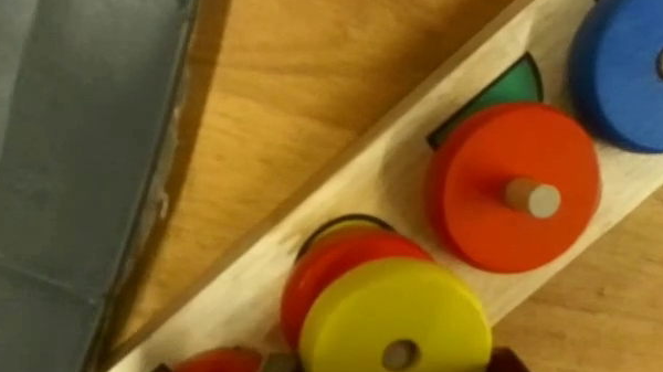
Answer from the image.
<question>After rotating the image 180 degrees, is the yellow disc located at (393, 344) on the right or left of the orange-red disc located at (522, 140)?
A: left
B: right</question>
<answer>B: right</answer>
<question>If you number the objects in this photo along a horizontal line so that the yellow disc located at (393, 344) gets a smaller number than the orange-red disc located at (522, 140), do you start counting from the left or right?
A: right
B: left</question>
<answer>B: left</answer>
